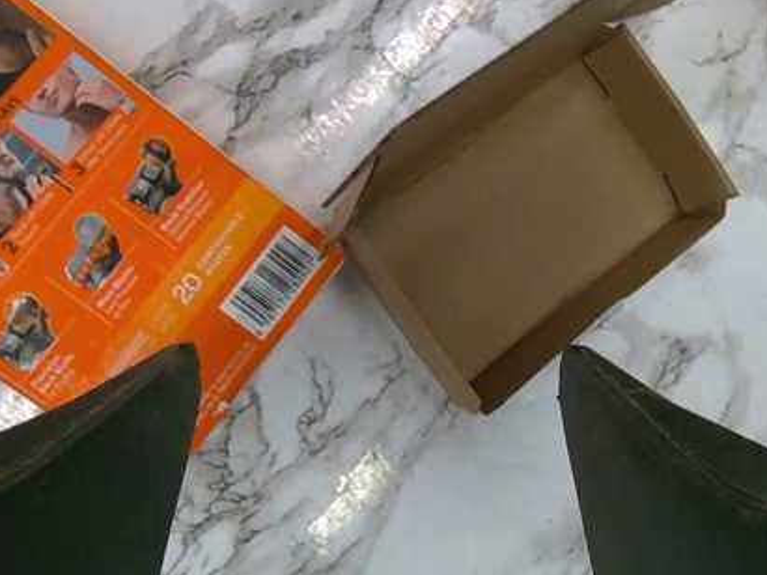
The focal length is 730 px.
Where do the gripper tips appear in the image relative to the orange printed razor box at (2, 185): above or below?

Below

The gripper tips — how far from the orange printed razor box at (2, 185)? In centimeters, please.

14.9 centimeters

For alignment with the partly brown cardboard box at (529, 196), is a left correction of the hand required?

No

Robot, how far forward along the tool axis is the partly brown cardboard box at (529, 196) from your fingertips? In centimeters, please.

12.8 centimeters

